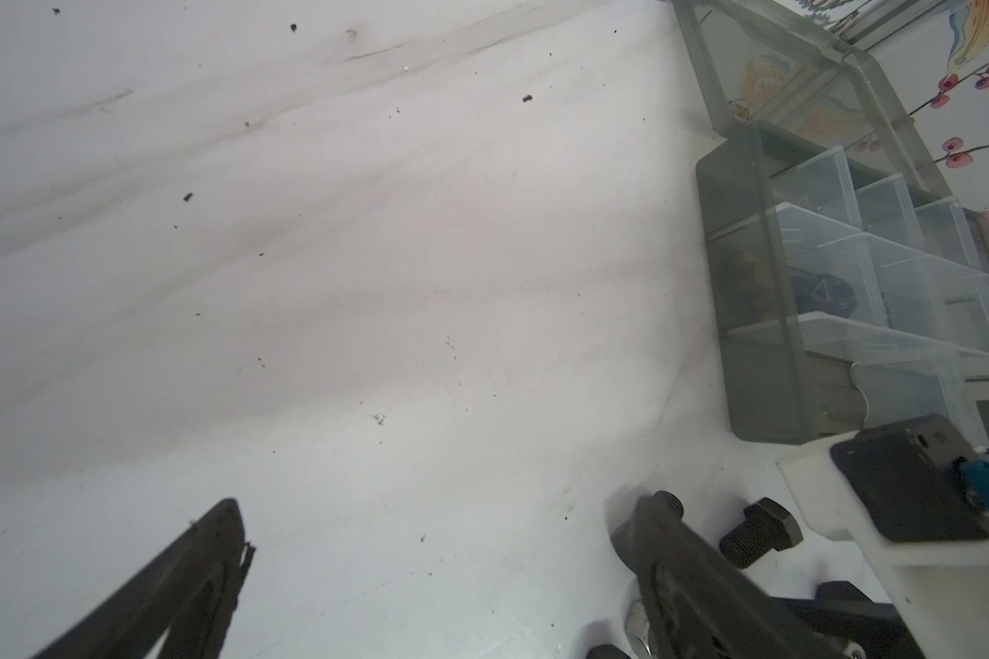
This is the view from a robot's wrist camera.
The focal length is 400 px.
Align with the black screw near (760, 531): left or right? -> right
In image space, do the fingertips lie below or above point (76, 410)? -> below
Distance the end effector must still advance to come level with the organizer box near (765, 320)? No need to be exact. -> 14 cm
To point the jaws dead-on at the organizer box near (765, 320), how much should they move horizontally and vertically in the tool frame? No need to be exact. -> 19 cm to the right / 3 cm down
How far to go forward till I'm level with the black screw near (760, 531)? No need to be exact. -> 8 cm
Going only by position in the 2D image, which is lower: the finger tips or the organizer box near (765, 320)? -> the finger tips
